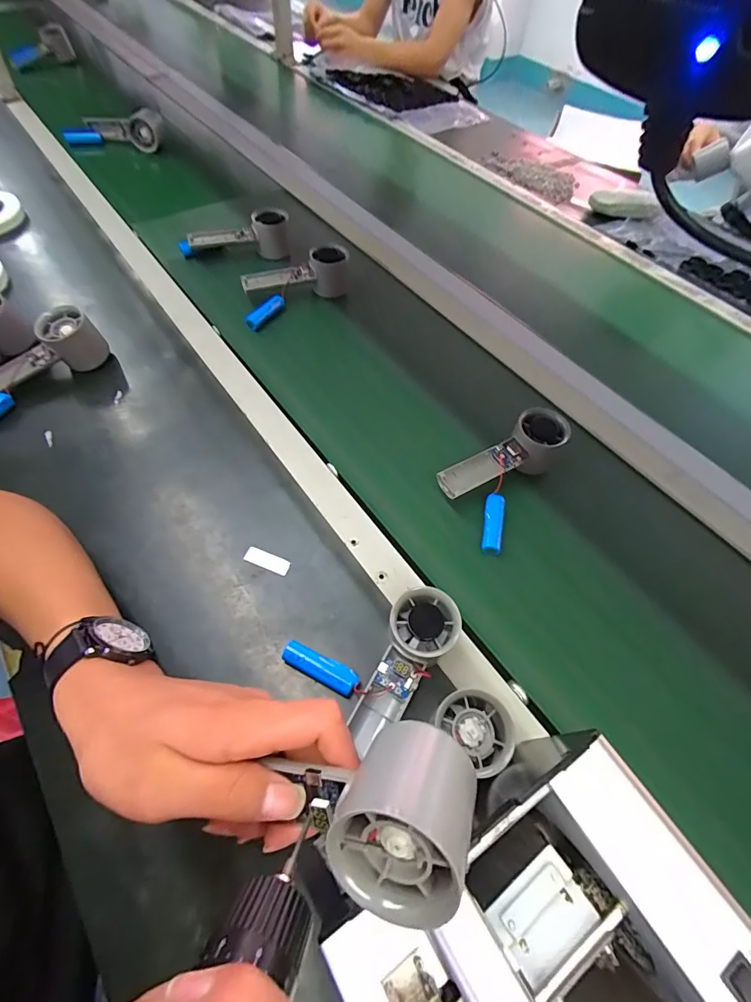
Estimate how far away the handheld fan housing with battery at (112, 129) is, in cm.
86.1
